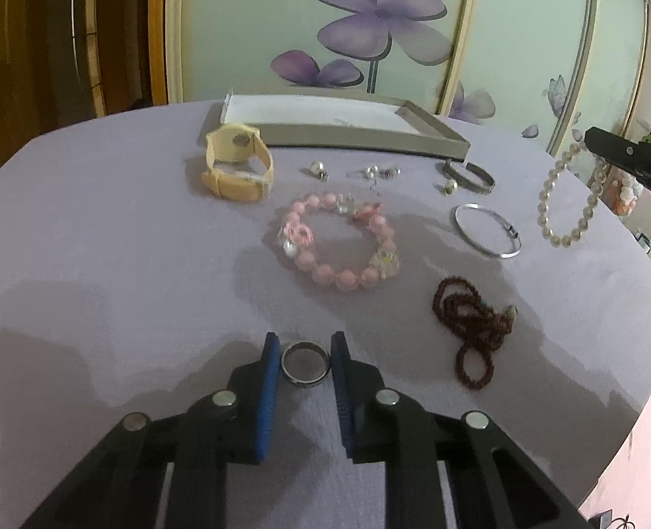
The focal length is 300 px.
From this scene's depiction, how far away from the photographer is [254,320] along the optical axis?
0.14 metres

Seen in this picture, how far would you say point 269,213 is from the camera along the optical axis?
0.20 metres

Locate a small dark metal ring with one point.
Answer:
(304, 363)

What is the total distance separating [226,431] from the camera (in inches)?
2.52

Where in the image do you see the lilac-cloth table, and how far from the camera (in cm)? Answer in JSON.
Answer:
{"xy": [88, 267], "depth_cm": 14.5}

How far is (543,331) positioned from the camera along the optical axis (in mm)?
162

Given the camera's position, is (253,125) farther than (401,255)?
Yes

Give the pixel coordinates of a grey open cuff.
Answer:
(469, 174)

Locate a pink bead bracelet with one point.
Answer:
[339,242]

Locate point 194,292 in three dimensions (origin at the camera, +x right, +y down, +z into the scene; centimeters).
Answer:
(-6.9, 1.5, 14.7)

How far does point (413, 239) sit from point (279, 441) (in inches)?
6.21

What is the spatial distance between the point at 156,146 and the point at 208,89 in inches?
20.80

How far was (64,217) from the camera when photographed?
17.3 cm

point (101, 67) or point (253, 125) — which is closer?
point (253, 125)

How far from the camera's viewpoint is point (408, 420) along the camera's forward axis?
0.07m

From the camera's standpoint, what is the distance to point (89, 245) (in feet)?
0.51

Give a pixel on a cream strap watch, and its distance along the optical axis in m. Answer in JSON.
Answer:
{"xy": [236, 165], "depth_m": 0.247}

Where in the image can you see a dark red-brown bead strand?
(472,325)

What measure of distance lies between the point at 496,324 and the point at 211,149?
245 millimetres

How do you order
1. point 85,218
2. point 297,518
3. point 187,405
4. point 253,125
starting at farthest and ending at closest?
point 253,125 > point 85,218 > point 187,405 > point 297,518

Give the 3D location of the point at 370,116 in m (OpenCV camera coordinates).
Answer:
(0.071, -0.220, 0.403)

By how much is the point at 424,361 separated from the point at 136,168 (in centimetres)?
28.5

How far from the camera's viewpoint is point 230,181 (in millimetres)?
196
